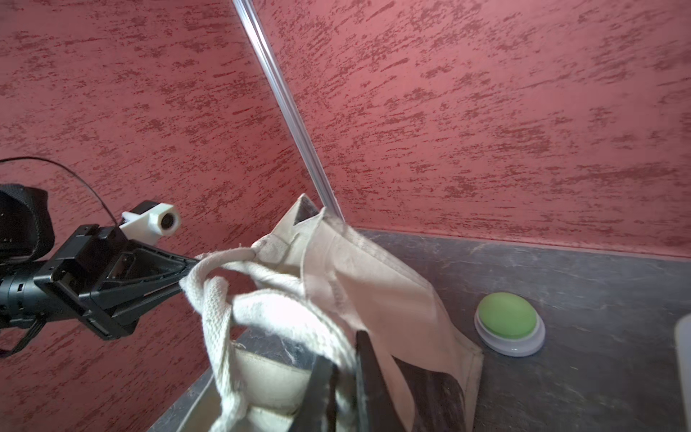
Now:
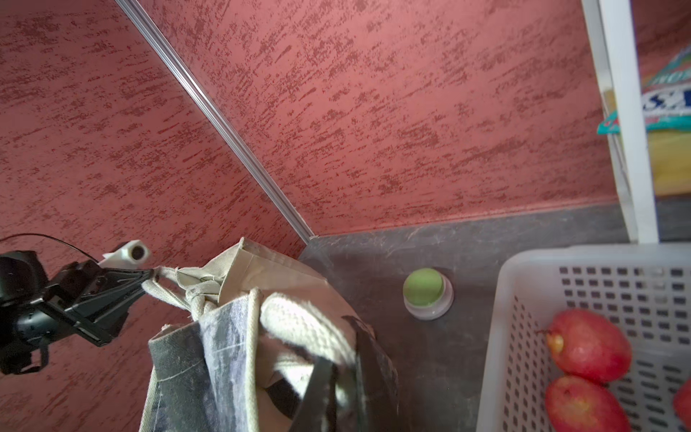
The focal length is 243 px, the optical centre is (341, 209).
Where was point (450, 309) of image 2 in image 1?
[541, 349]
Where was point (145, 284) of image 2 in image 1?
moved
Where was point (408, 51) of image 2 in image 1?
[554, 30]
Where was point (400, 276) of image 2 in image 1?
[463, 293]
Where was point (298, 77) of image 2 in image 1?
[390, 43]
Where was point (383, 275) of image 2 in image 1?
[440, 288]
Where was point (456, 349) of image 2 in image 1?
[557, 404]
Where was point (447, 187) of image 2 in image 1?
[536, 205]
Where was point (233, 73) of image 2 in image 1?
[309, 27]
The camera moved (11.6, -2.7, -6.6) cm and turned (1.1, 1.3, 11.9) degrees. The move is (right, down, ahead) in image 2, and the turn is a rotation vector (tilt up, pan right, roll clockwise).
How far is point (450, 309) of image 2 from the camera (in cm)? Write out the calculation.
Same point in image 1: (541, 349)
Lens distortion: small, but non-square pixels can throw off triangulation
Depth ≈ 39.6 cm
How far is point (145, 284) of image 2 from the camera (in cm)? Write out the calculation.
Same point in image 1: it moved, so can't triangulate
Depth ≈ 32.9 cm
